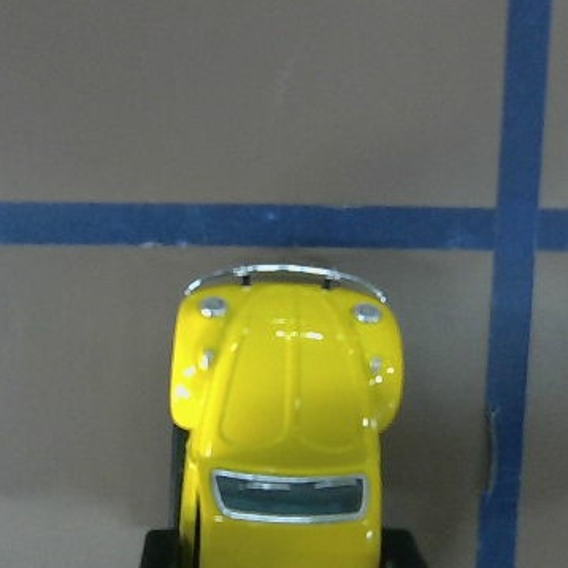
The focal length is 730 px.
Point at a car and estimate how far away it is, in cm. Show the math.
Location: (286, 351)
Endpoints: (181, 475), (381, 475)
Apparent size = 381 − 181 = 200 px
True size ≈ 3.9 cm
Distance from the camera = focal length × true size / apparent size = 730 × 3.9 / 200 = 14.2 cm
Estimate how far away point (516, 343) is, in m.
0.177
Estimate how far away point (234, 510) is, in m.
0.135
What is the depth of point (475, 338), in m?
0.176
